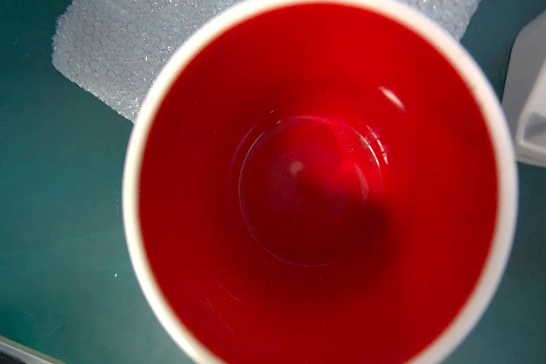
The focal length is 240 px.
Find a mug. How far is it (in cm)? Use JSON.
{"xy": [320, 186], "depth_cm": 12.9}
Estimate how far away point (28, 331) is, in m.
0.262
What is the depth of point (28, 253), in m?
0.269
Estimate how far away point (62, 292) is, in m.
0.260
